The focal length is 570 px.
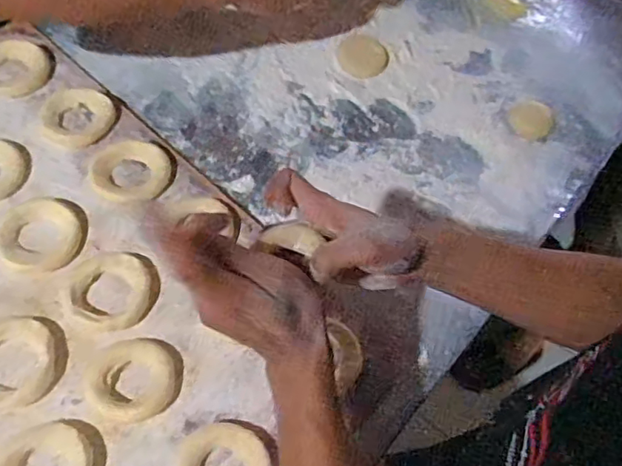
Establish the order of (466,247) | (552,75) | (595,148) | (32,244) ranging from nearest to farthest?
(466,247) < (32,244) < (595,148) < (552,75)

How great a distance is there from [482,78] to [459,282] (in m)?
0.388

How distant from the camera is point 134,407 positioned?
0.466 meters

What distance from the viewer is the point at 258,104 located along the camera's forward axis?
2.182 feet

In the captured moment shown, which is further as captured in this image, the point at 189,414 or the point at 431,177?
the point at 431,177

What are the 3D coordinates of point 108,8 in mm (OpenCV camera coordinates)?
(-197, -219, 551)

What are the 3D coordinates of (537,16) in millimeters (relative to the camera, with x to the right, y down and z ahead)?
(319, -304, 793)

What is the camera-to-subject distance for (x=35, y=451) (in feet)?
1.459

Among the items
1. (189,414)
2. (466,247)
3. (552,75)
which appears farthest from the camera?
(552,75)

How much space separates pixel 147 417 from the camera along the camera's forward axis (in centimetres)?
46.7

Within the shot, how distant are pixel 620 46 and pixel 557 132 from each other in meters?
0.227

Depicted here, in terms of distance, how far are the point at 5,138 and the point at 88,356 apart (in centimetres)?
26.4

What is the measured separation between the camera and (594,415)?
1.374 ft

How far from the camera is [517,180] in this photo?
0.642 m

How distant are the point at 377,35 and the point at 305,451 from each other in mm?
559

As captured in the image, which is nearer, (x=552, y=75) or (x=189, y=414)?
(x=189, y=414)

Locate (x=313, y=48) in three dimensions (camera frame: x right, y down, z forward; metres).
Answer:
(0.003, -0.234, 0.715)

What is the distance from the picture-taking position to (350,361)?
50.7 cm

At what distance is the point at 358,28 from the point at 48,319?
0.512 meters

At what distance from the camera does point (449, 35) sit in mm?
755

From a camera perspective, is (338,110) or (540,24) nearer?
(338,110)

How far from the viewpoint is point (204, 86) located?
26.62 inches

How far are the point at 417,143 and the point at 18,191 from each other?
1.415 ft
